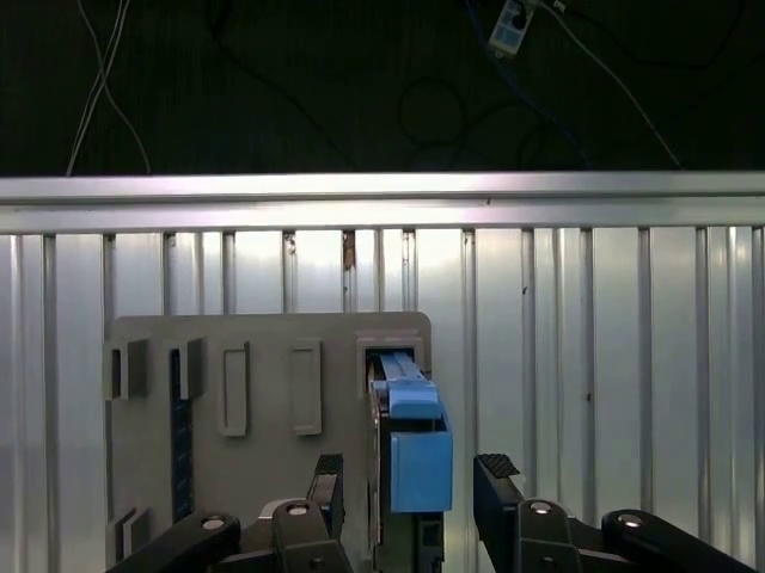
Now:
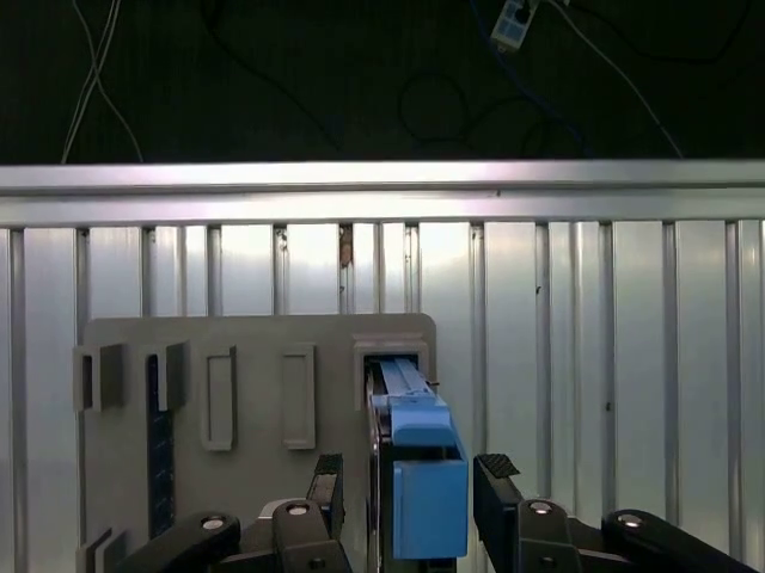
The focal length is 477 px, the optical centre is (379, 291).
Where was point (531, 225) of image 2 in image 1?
[518, 230]
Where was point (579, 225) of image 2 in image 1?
[561, 230]
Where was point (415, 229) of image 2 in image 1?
[412, 235]
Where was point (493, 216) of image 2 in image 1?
[483, 223]
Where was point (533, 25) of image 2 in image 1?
[530, 31]
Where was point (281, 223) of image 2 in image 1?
[290, 229]
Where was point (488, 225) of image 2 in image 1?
[478, 231]
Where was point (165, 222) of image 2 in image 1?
[184, 229]
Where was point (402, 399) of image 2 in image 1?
[398, 382]
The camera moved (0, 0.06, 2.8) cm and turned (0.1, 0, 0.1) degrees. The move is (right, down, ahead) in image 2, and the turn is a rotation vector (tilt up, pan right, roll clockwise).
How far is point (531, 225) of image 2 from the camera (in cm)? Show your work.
In image 1: (518, 230)
Lens distortion: small
Without the rotation = (518, 230) rotated by (-0.1, 0, -0.1) degrees = (518, 231)
Parallax in x = 518 − 531 = -13 px
Pixels from centre = 518 − 379 = 139 px
Depth = (focal length × move right − pixels from centre × move ahead) ÷ parallax = (477 × 0 − 139 × 2.8) ÷ (-13) = (0 − 389.2) ÷ (-13) = -389.2 ÷ (-13) = 29.9 cm
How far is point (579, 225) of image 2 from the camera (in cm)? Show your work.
In image 1: (561, 230)
Lens distortion: small
Without the rotation = (561, 230) rotated by (-0.1, 0, -0.1) degrees = (561, 231)
Parallax in x = 561 − 579 = -18 px
Pixels from centre = 561 − 379 = 182 px
Depth = (focal length × move right − pixels from centre × move ahead) ÷ parallax = (477 × 0 − 182 × 2.8) ÷ (-18) = (0 − 509.6) ÷ (-18) = -509.6 ÷ (-18) = 28.3 cm
